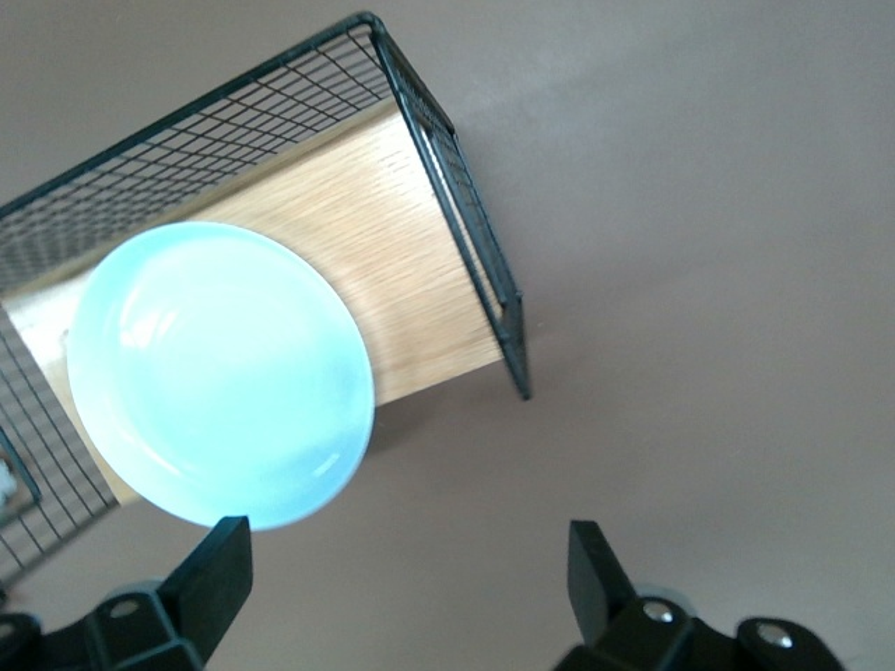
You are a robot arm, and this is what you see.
<question>teleop check: sideways distance from claw to the pale blue plate seen at column 221, row 376?</question>
<answer>Close to 126mm to the left.</answer>
<question>What is the remaining forward travel for the fingers to reach the pale blue plate seen at column 221, row 376?</question>
<answer>About 165mm, forward only.</answer>
<question>In the wrist camera image, does the gripper need to move up or down to point straight at the pale blue plate seen at column 221, row 376?</question>
<answer>Direction: up.</answer>
